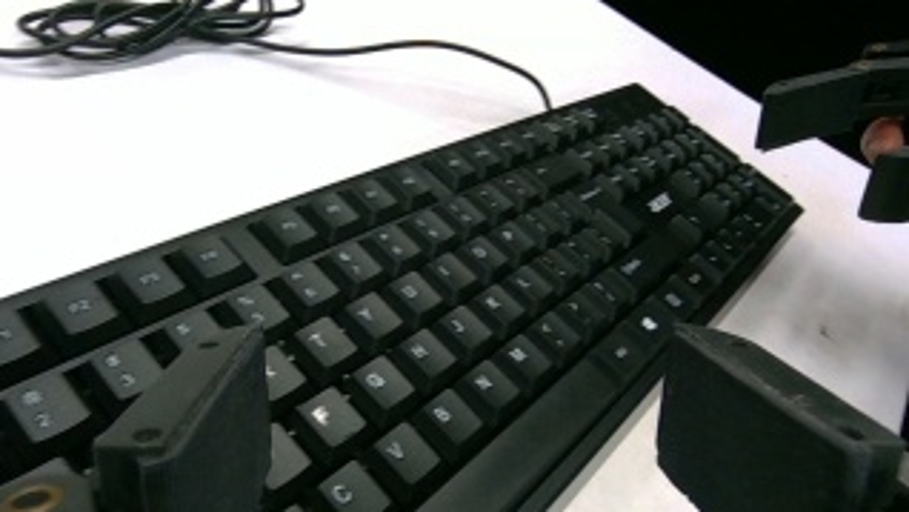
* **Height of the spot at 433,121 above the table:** 0.000 m.
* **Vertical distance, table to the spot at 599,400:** 0.018 m.
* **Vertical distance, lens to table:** 0.157 m.
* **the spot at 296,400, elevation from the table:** 0.018 m.
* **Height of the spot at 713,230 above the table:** 0.017 m.
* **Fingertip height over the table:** 0.075 m.
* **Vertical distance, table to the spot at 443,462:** 0.019 m.
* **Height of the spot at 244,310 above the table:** 0.023 m.
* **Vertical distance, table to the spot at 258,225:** 0.022 m.
